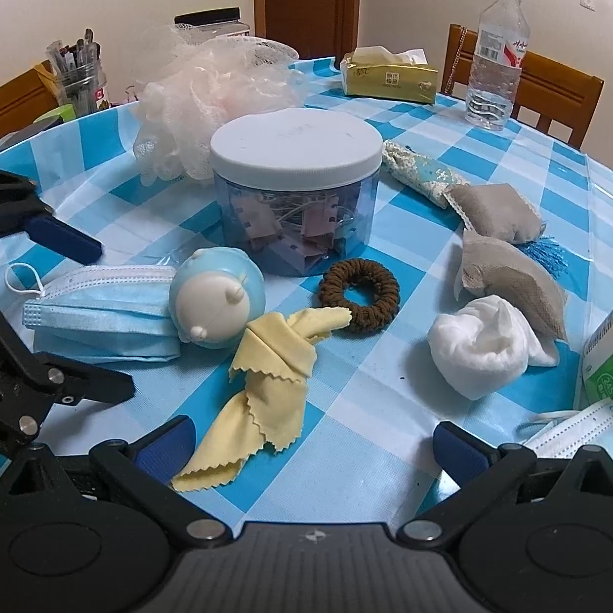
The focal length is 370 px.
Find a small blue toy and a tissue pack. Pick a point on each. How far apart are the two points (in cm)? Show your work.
Small blue toy: pixel (217, 294), depth ≈ 14.7 cm
Tissue pack: pixel (373, 71), depth ≈ 41.1 cm
Offset in the image plane ≈ 37.5 cm
Depth offset = 41.1 - 14.7 = 26.4 cm
Distance = √(offset in the image plane² + depth offset²) = √(37.5² + 26.4²) = 45.9 cm
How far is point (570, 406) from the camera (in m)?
0.160
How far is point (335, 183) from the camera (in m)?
0.167
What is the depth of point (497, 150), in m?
0.357
